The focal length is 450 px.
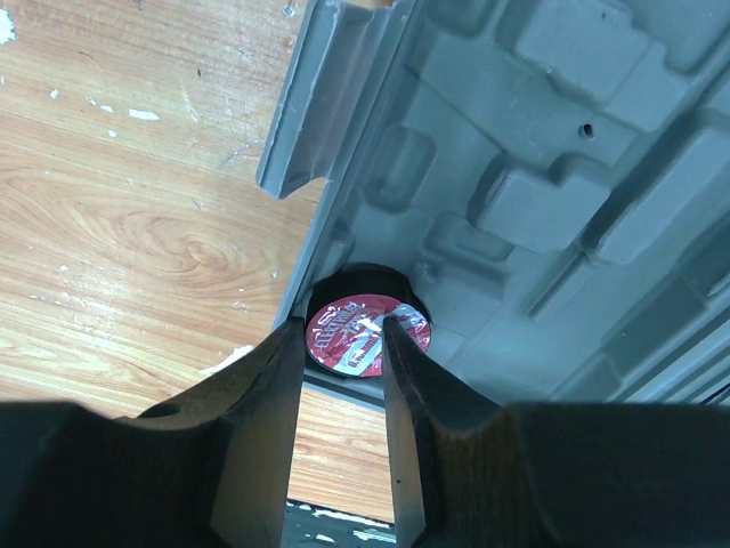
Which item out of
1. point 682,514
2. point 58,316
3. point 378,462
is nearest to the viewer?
point 682,514

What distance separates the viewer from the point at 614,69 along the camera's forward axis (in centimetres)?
10.1

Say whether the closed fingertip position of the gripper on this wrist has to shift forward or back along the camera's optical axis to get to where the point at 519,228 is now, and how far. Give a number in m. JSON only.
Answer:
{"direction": "back", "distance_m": 0.024}

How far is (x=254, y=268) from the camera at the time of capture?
0.162 metres

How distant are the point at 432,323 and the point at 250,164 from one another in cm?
8.0

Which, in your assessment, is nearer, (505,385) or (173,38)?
(173,38)

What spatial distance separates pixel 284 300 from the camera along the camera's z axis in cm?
16.1

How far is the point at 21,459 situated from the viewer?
0.103 feet

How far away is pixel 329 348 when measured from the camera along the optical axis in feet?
0.486

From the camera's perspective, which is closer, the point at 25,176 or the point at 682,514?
the point at 682,514

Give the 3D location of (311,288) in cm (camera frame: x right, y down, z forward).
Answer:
(-1.7, 0.6, 14.9)

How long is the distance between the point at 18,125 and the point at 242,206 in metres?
0.072

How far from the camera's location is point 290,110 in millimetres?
91

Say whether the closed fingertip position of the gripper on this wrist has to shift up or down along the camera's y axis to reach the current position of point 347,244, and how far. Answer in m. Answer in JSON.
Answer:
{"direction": "up", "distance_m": 0.028}

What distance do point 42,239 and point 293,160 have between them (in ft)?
0.406

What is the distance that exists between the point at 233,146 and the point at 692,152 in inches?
4.94

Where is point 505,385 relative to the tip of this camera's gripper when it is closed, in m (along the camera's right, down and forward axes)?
(0.064, 0.026, 0.027)

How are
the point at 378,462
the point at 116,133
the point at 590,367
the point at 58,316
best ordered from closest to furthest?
the point at 116,133, the point at 590,367, the point at 58,316, the point at 378,462

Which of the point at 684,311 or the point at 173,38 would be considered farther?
the point at 684,311

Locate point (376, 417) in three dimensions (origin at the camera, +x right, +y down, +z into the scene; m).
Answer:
(0.007, 0.069, 0.208)

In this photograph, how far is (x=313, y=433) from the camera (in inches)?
8.70

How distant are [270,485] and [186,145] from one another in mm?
100

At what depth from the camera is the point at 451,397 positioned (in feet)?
0.270

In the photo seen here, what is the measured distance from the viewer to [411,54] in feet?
0.345

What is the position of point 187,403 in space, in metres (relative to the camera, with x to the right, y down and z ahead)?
(-0.031, 0.023, 0.078)

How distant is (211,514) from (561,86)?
113 mm

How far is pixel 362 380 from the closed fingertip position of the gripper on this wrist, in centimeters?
2.9
